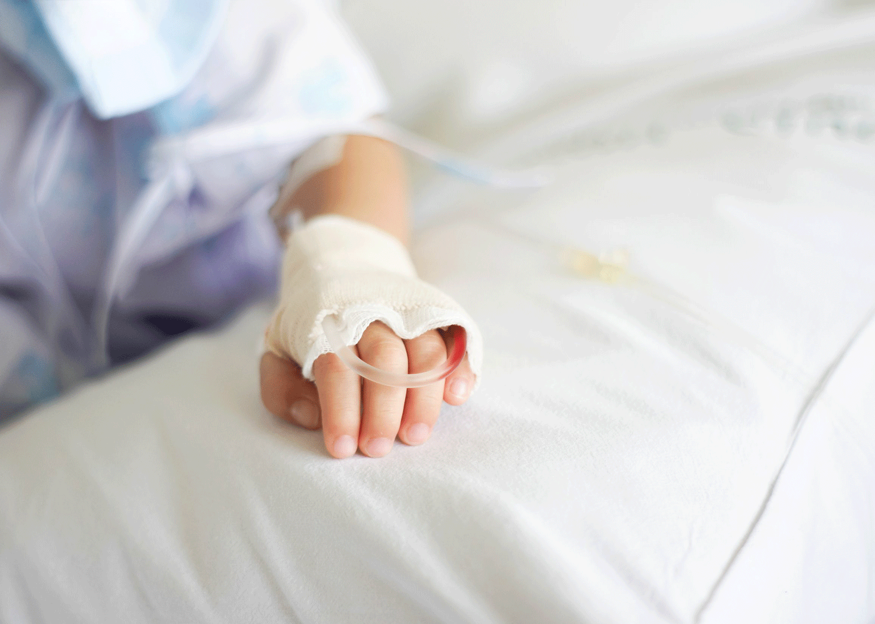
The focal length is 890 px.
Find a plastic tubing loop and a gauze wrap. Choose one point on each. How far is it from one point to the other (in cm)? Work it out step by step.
Plastic tubing loop: pixel (394, 376), depth: about 26.0 cm
Gauze wrap: pixel (354, 292), depth: about 27.6 cm
Difference in the image plane: about 2.8 cm
Depth difference = 27.6 - 26.0 = 1.6 cm
Total distance = sqrt(difference in the image plane^2 + depth difference^2) = sqrt(2.8^2 + 1.6^2) = 3.2 cm
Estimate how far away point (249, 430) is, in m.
0.284
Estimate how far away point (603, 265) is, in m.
0.335
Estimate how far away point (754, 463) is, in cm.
25.7
